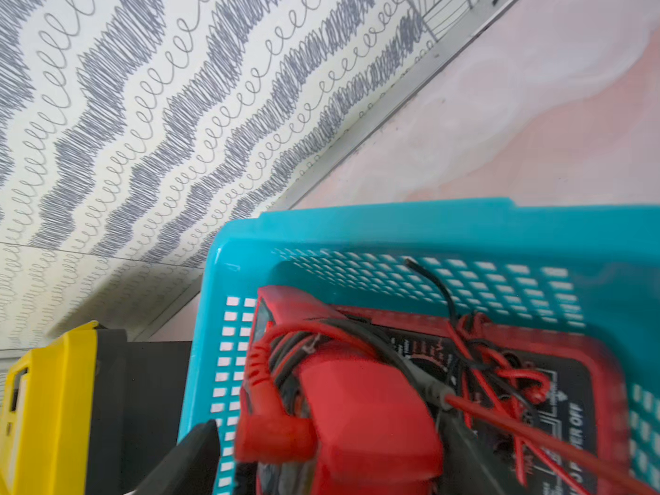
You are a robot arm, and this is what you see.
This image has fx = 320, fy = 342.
The gripper's remaining advance to be level with the turquoise basket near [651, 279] is 1 centimeter.
The gripper is lined up with the turquoise basket once it moves 9 centimeters right and 5 centimeters up.
